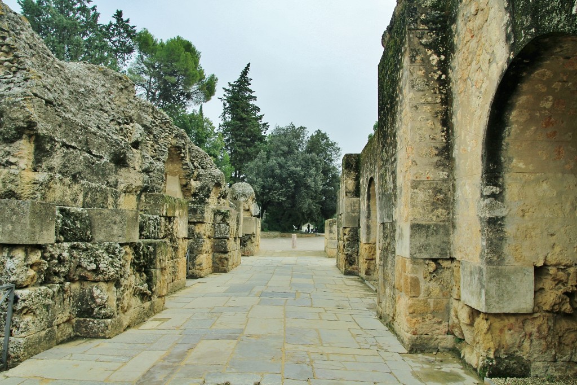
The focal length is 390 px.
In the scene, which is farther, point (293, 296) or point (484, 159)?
point (293, 296)

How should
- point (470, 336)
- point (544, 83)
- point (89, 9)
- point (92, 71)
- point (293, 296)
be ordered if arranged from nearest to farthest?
point (544, 83)
point (470, 336)
point (92, 71)
point (293, 296)
point (89, 9)

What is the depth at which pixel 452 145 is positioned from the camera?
162 inches

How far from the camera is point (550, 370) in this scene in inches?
129

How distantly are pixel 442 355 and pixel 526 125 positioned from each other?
91.9 inches

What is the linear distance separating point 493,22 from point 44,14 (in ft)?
106

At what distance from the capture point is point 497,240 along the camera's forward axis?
331 centimetres

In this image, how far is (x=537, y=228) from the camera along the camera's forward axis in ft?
10.9

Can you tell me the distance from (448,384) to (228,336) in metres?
2.28

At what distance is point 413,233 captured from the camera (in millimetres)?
4113

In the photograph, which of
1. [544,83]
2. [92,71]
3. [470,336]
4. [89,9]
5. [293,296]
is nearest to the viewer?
[544,83]

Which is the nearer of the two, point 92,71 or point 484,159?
point 484,159

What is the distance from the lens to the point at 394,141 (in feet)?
15.8

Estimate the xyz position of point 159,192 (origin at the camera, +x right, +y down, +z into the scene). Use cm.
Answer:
(-263, -1, 798)

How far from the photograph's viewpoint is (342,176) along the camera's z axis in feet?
37.3

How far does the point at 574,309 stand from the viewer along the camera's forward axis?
10.9ft

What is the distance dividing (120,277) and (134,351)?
91cm

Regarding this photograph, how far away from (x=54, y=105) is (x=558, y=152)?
4725 millimetres

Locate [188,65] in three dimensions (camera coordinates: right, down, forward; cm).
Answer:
(-764, -966, 2988)

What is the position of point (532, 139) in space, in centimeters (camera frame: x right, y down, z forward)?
(207, -45, 331)

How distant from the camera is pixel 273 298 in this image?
6.57 metres

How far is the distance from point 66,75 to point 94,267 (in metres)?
2.20

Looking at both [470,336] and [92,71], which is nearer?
[470,336]
